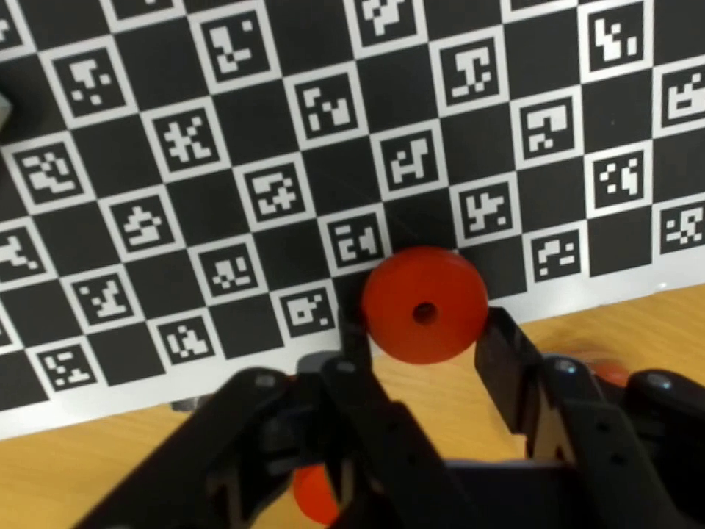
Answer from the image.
From the viewpoint of this shot, is pixel x=360, y=499 under 40 mm away?
no
I need to know: is pixel x=91, y=425 over 310 mm from the camera?
no
Determine the distance from pixel x=91, y=425 to pixel x=55, y=65. Roughly is fine.
about 134 mm
What's the range from the camera to pixel x=158, y=178? Roughly is fine.
about 151 mm
Quick one: depth of pixel x=317, y=240? Roughly is fine.
about 162 mm
Need depth of pixel x=55, y=65 from the camera. Roughly is fine.
about 137 mm
